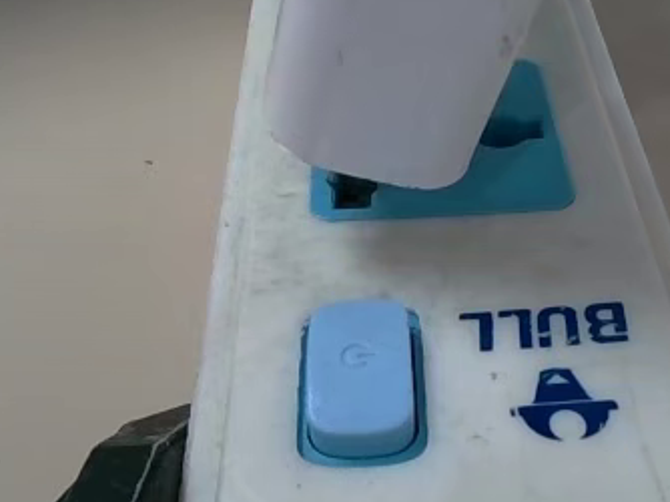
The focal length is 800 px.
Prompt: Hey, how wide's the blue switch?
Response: 1.2 centimetres

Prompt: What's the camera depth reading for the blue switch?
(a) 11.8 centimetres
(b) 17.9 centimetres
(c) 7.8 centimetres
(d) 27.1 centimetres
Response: c

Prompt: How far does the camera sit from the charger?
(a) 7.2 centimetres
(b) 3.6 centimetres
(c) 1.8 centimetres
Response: a

